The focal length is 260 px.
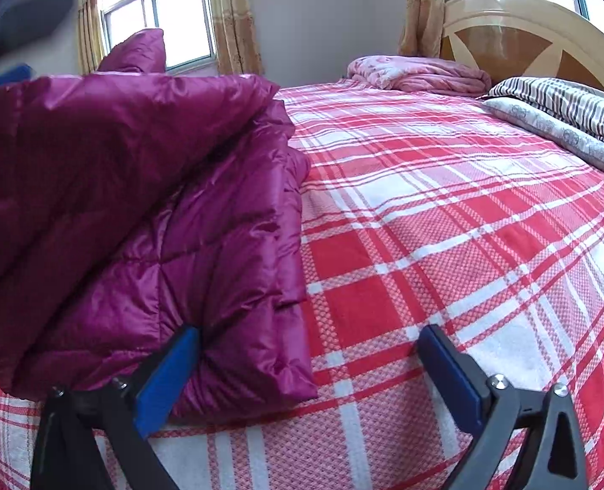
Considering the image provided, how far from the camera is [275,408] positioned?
86 millimetres

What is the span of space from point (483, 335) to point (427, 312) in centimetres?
3.4

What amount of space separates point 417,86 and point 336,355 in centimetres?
93.4

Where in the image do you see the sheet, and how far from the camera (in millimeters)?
(442, 238), 163 millimeters

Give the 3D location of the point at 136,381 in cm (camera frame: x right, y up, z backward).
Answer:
(-5.4, -4.4, -6.5)

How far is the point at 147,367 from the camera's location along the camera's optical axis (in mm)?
73

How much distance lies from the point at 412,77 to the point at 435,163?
28.38 inches

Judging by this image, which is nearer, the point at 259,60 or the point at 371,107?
the point at 371,107

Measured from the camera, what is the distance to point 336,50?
164.1cm

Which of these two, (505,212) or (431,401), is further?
(505,212)

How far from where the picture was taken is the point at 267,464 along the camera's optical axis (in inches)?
3.19

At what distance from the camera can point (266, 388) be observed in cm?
8.6

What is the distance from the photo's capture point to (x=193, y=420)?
9.6cm

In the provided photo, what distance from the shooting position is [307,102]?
2.132 ft

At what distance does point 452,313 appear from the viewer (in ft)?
0.39

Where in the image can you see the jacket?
(146, 217)

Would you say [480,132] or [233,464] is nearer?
[233,464]

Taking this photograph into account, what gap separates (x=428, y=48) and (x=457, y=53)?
20.9cm

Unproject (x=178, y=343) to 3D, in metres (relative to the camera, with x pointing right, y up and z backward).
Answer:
(-0.050, -0.039, -0.092)
